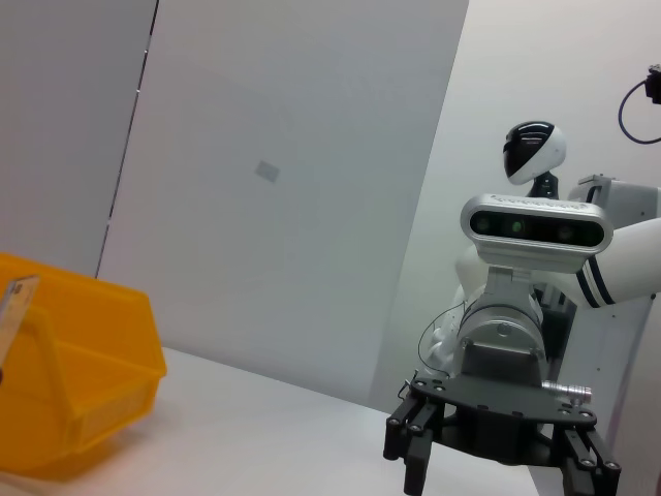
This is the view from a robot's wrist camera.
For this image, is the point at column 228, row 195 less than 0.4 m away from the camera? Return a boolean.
false

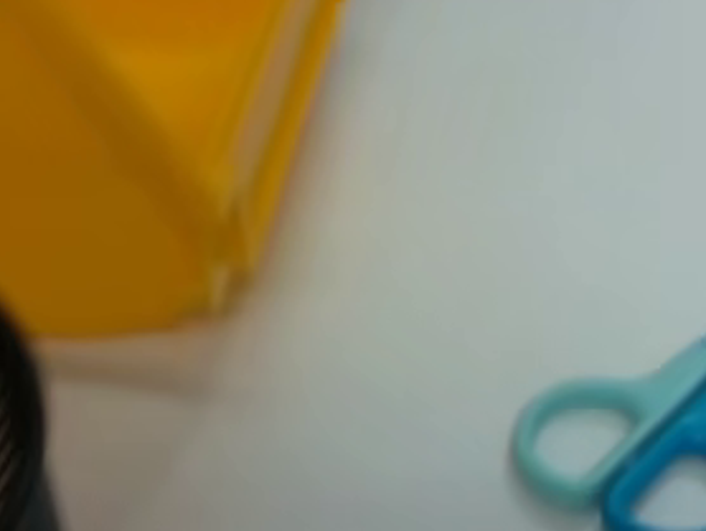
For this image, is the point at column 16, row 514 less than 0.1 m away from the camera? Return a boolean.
false

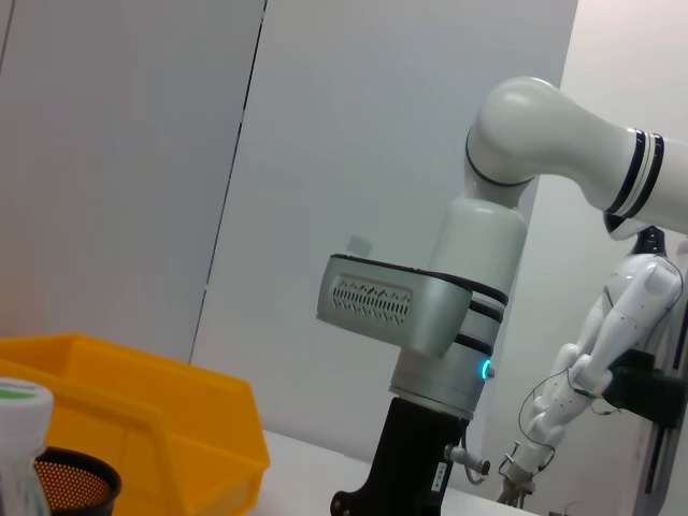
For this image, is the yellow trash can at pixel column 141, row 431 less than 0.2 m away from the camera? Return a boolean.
false

